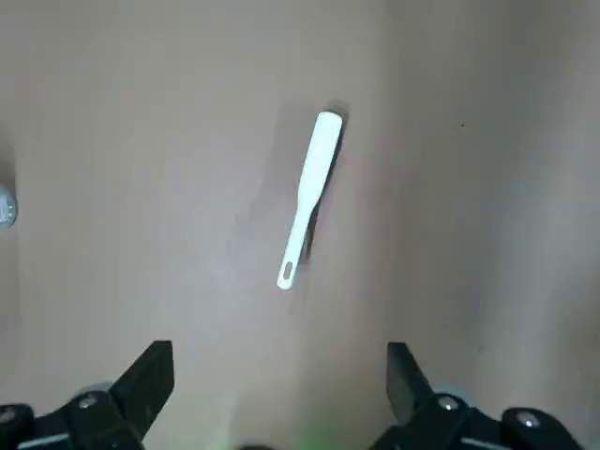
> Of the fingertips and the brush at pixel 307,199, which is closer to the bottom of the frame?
The fingertips are nearer the bottom of the frame than the brush at pixel 307,199.
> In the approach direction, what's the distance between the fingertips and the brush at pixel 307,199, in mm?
I'd say 426 mm.
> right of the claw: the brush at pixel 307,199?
Yes.
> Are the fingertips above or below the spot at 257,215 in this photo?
The fingertips appear below the spot at 257,215 in the photo.
